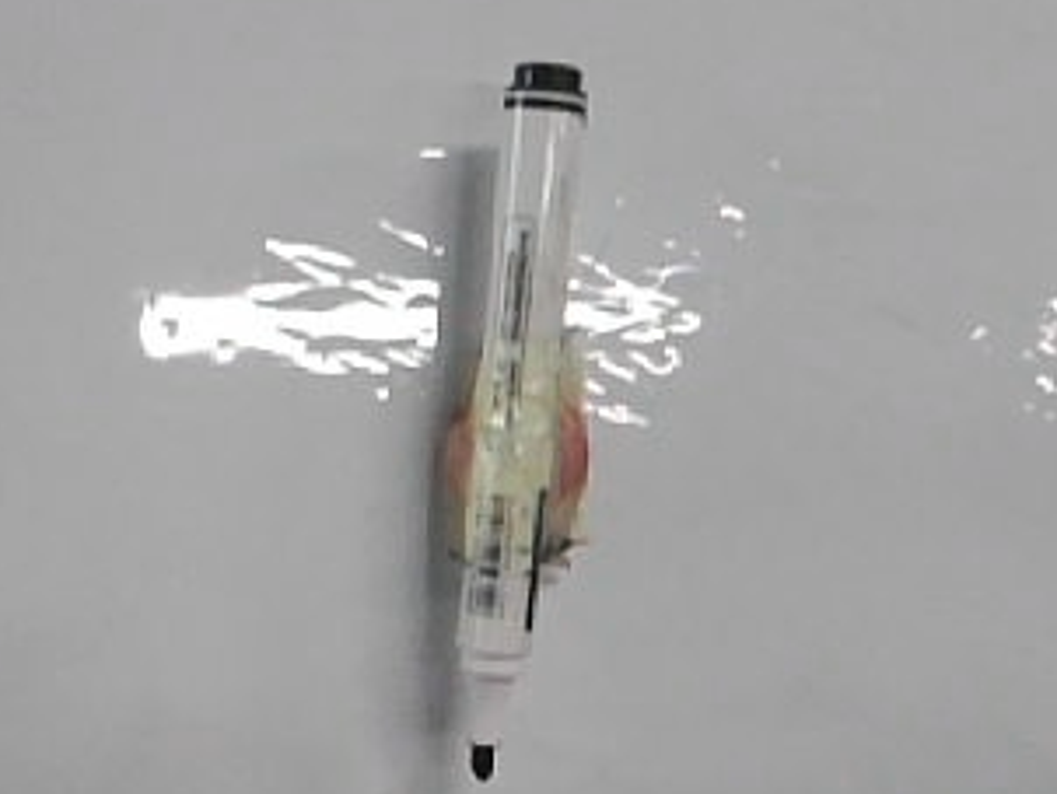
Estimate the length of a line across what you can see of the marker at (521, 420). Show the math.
Real size ≈ 13.9 cm
Endpoints: (493, 776), (550, 64)
Size in pixels = √((550 − 493)² + (776 − 64)²) = 714 px
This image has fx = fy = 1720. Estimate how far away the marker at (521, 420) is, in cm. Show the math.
Depth = focal length × real size ÷ size in pixels = 1720 × 13.9 ÷ 714 = 33.5 cm
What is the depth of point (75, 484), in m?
0.32
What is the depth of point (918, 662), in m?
0.37
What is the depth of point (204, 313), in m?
0.32
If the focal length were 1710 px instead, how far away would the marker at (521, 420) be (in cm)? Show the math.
Depth = focal length × real size ÷ size in pixels = 1710 × 13.9 ÷ 714 = 33.3 cm
